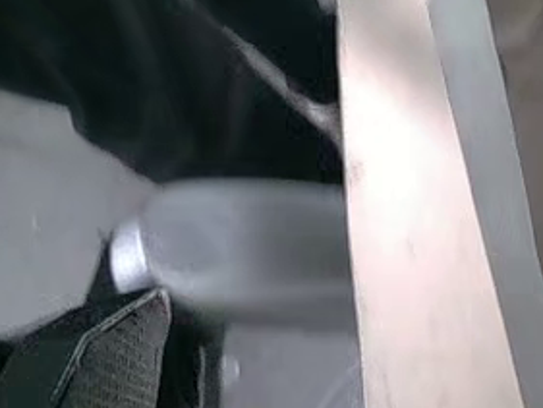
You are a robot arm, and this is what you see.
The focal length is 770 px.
[INFO] the spot at (x=514, y=26) z-depth: 19 centimetres
[INFO] the spot at (x=128, y=323) depth (from camera): 9 centimetres
[INFO] 3D distance between the spot at (x=114, y=248) and the spot at (x=514, y=26): 32 centimetres
